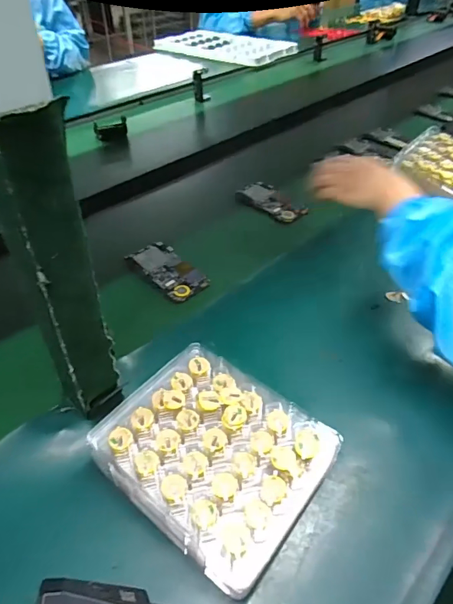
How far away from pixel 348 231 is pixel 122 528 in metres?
0.50

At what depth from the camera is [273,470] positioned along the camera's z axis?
0.36 m

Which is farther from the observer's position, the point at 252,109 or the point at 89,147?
the point at 252,109

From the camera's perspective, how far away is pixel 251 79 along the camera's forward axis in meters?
1.13

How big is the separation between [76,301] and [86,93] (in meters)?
1.05

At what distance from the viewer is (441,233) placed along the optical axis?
18.22 inches

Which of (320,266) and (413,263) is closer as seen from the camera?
(413,263)

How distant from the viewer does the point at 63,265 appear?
0.31 m

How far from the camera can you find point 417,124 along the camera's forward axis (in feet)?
3.24

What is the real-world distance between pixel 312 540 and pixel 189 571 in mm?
107

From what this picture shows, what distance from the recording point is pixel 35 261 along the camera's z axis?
295mm

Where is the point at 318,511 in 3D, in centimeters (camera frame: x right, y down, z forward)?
(8.3, 18.9, 39.3)

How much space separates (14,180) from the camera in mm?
255

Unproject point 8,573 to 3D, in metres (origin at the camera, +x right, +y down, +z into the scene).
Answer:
(-0.175, 0.218, 0.351)

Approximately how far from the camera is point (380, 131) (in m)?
0.96

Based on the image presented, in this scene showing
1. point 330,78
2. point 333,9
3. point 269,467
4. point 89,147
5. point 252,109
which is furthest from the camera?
point 333,9

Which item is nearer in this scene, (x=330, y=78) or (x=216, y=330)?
(x=216, y=330)

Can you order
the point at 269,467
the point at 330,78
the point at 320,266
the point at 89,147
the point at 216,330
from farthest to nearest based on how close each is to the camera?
the point at 330,78 > the point at 89,147 > the point at 320,266 > the point at 216,330 > the point at 269,467

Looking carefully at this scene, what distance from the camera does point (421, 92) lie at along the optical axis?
1.21m

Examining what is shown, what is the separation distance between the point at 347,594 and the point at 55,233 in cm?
35.6

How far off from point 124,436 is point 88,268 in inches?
5.84

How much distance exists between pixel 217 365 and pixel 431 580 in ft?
0.83

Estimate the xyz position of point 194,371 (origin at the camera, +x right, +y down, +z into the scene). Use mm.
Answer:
(-31, 68, 426)
